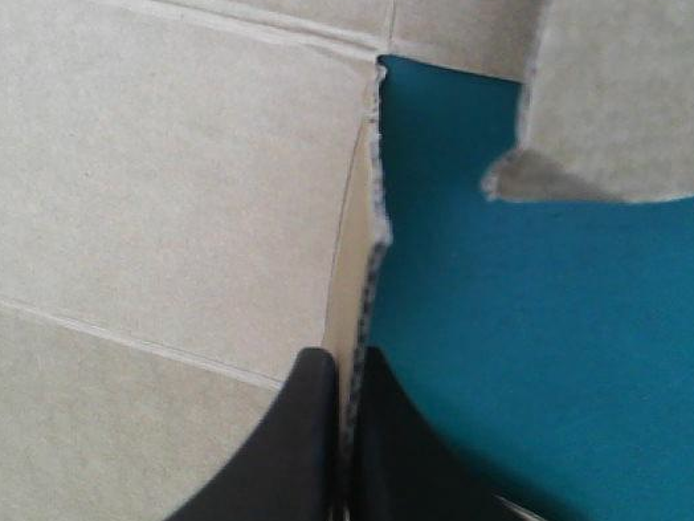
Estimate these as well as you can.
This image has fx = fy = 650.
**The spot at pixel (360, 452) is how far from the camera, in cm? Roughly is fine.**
approximately 9 cm

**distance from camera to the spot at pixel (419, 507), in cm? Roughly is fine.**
approximately 7 cm

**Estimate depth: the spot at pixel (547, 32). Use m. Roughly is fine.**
approximately 0.13 m

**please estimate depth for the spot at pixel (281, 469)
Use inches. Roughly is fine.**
approximately 3 in

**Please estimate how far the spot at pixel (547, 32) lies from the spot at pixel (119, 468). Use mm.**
approximately 210 mm

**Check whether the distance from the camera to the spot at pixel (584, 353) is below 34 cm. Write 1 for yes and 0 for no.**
1

